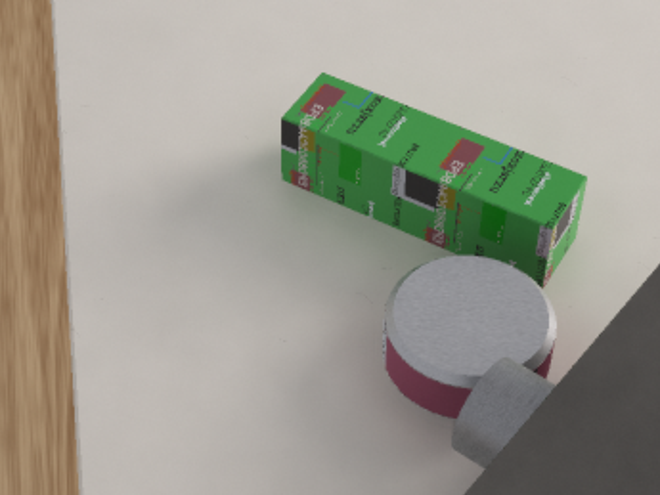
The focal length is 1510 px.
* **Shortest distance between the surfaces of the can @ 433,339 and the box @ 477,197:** 1.8 cm
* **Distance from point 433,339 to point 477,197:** 8.8 cm
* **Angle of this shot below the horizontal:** 48 deg
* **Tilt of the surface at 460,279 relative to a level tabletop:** 0 deg
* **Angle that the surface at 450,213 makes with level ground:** 90 deg
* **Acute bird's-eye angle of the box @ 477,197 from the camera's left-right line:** 30 deg
